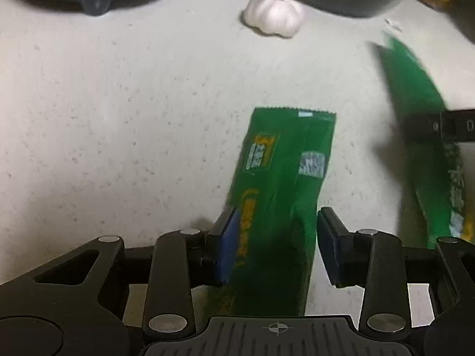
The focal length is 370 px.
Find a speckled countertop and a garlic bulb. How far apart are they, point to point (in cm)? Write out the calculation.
Speckled countertop: pixel (78, 122), depth ~ 21.3 cm
Garlic bulb: pixel (274, 13), depth ~ 32.0 cm
Gap in the image plane ~ 15.9 cm
Depth gap = 32.0 - 21.3 = 10.7 cm
Total distance = sqrt(gap in the image plane**2 + depth gap**2) = sqrt(15.9**2 + 10.7**2) = 19.2 cm
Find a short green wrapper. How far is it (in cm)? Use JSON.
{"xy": [283, 186], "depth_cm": 17.4}
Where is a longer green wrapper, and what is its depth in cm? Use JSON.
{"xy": [414, 84], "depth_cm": 29.6}
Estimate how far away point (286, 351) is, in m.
0.054
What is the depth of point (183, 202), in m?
0.195
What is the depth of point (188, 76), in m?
0.271
